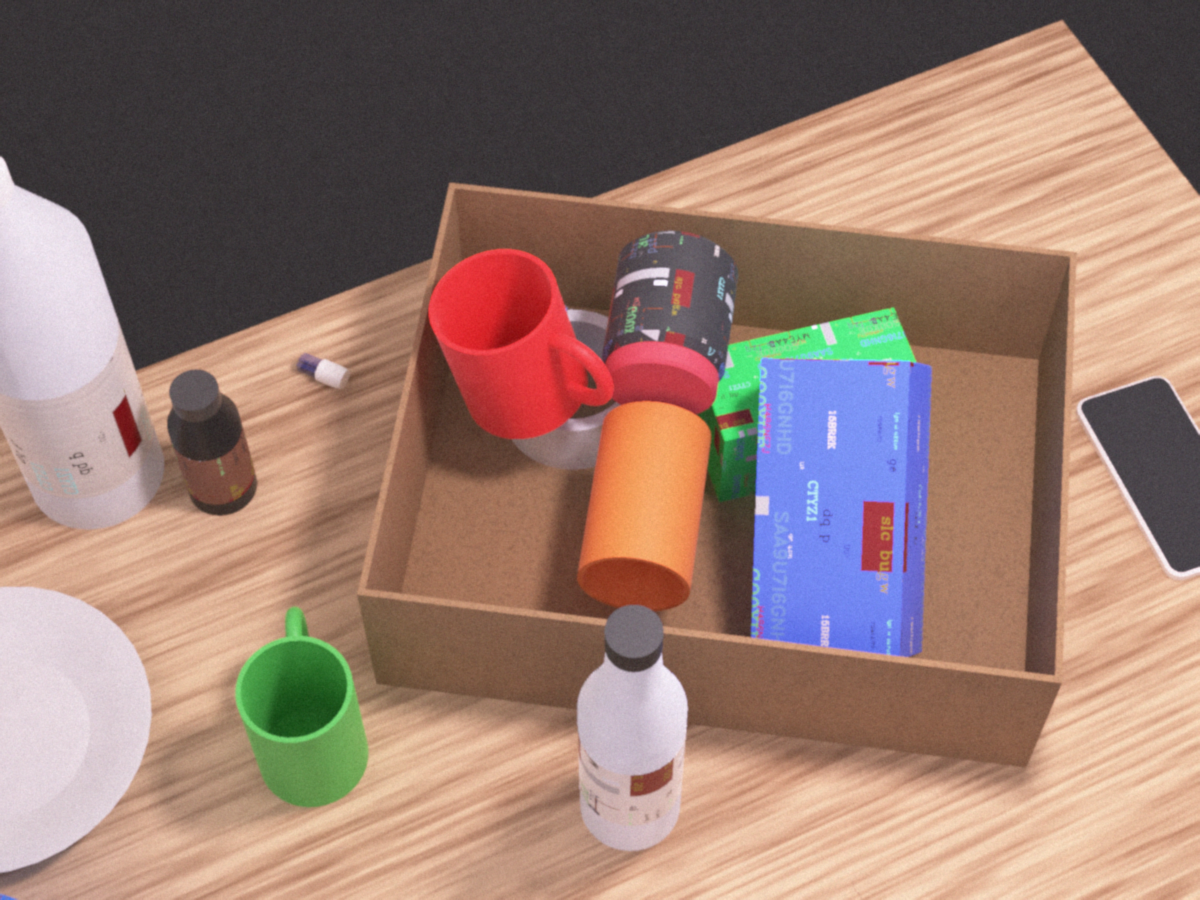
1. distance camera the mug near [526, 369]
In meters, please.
1.29
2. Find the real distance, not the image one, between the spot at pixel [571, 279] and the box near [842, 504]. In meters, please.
0.29
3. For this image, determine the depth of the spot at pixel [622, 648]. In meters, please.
1.09
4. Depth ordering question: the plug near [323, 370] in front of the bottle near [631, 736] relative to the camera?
no
